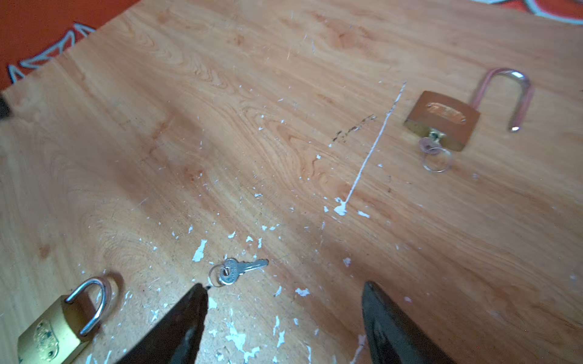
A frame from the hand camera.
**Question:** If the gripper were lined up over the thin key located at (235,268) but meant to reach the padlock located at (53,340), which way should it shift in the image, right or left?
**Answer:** left

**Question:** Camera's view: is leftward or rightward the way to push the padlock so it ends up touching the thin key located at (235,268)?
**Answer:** rightward

